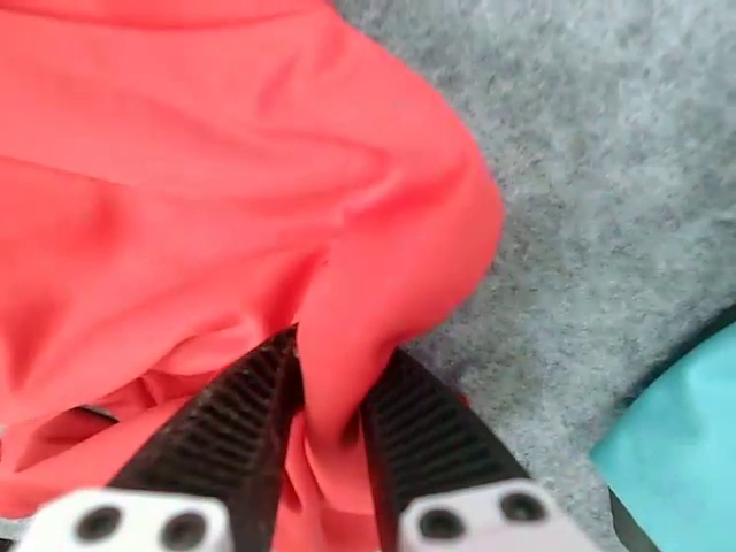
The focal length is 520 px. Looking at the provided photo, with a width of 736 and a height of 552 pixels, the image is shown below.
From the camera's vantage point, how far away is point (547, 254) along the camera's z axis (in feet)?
0.489

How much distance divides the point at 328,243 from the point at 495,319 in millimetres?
60

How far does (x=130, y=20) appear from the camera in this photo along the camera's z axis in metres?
0.119

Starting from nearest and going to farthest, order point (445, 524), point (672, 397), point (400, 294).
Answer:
point (445, 524) → point (400, 294) → point (672, 397)

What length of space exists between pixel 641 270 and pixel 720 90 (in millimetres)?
50

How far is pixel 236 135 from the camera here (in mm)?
128

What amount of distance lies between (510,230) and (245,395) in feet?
0.278

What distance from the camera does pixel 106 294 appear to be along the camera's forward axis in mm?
153

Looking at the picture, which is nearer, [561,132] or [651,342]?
[561,132]

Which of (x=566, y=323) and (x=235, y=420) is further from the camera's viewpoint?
(x=566, y=323)

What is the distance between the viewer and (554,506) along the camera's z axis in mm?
76

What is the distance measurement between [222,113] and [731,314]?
0.155 m

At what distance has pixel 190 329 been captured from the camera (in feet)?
0.494

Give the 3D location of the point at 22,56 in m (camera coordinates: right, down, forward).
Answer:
(-0.081, -0.051, 0.125)

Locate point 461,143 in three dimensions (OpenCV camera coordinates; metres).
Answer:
(0.024, -0.030, 0.127)

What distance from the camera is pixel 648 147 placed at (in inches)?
5.21

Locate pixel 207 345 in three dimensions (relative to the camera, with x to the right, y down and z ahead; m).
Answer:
(-0.046, 0.023, 0.155)

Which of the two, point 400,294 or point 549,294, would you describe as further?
point 549,294

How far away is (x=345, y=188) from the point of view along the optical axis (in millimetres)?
132

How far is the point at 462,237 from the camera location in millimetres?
131

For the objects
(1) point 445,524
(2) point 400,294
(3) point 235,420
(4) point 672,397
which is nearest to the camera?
(1) point 445,524

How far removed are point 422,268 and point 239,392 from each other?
52 mm

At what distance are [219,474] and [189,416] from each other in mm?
16
